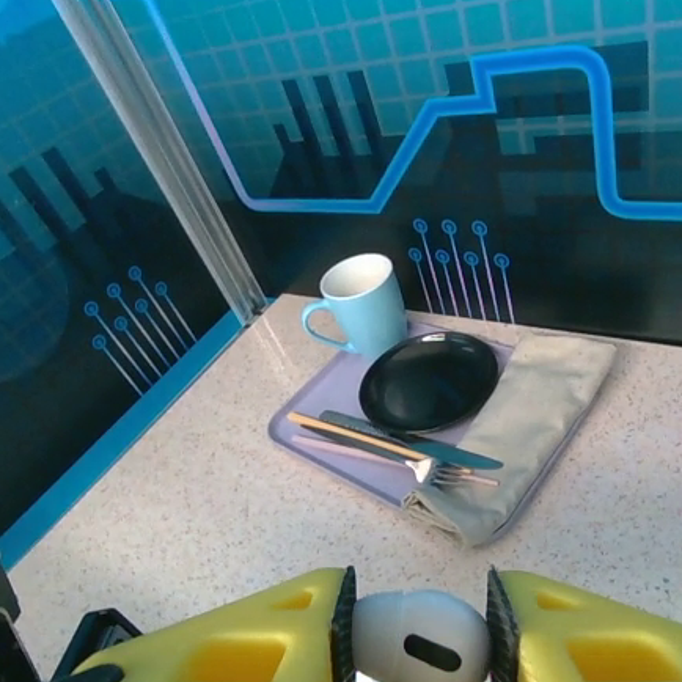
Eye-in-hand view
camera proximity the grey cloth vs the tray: the grey cloth
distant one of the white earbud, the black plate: the black plate
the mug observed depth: 0.652 metres
